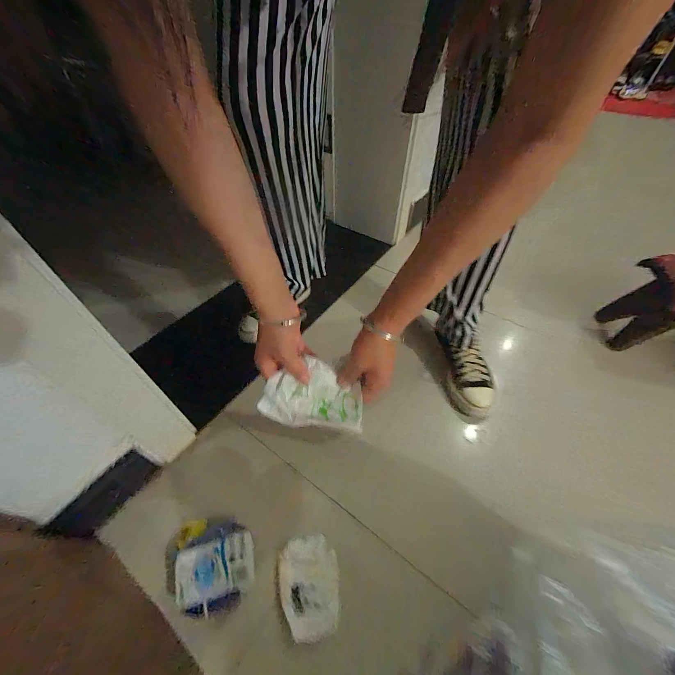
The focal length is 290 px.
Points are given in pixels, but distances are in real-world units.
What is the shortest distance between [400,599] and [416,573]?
0.131 feet

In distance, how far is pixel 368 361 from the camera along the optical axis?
35.9 centimetres

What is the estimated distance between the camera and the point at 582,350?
100.4 centimetres

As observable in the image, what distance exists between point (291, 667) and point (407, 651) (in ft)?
0.50

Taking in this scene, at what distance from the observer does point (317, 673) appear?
1.256 ft

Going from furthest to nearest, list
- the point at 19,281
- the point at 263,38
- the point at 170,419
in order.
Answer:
the point at 170,419, the point at 263,38, the point at 19,281

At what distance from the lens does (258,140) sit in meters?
0.44

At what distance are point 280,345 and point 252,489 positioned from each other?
31.4 centimetres

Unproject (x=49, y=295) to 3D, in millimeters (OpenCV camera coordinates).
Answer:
(-287, -42, 293)

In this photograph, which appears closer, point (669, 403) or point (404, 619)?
point (404, 619)

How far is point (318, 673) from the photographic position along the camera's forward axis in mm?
383

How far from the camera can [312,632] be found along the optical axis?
1.257 ft

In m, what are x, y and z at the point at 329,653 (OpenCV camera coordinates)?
(-0.011, 0.428, 0.398)

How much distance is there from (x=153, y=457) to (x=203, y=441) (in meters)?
0.09

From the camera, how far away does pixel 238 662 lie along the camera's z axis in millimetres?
382

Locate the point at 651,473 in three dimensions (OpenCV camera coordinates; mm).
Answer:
(766, 333, 717)

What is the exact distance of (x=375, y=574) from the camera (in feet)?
1.50

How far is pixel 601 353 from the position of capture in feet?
3.15

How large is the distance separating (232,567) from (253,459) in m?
0.17

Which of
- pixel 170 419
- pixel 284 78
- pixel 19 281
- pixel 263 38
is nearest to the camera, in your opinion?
pixel 19 281

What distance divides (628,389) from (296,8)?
1186 mm

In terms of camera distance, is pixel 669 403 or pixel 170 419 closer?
pixel 170 419

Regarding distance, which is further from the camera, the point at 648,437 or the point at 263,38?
the point at 648,437
